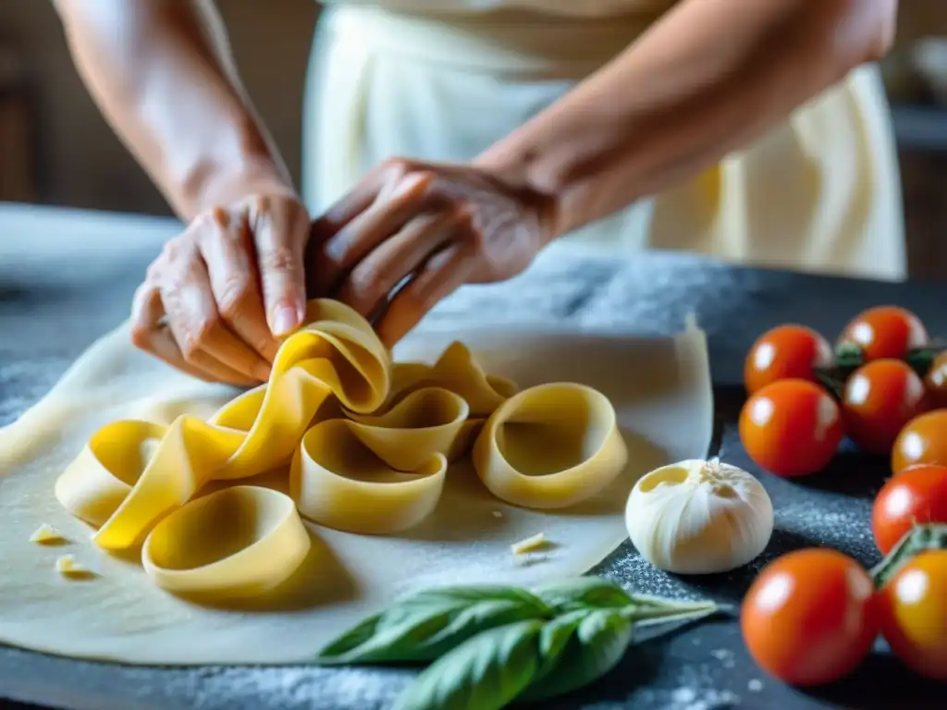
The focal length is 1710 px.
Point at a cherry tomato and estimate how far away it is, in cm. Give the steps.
Position in the image: (810, 617)
Edges: (758, 664), (863, 569)
Span in the image = sqrt((863 - 758)^2 + (664 - 569)^2) = 142 px
Actual span ≈ 4.4 cm
Distance from the camera = focal length * actual span / span in the image = 1710 * 4.4 / 142 = 53.0 cm
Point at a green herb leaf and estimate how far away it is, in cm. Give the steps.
Position in the image: (431, 624)
Edges: (319, 654), (539, 599)
Span in the image = sqrt((539 - 319)^2 + (654 - 599)^2) = 227 px
Actual span ≈ 7.2 cm
Distance from the camera = focal length * actual span / span in the image = 1710 * 7.2 / 227 = 54.2 cm
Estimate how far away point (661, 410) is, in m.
0.722
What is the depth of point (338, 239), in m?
0.726
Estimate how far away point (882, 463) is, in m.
0.679
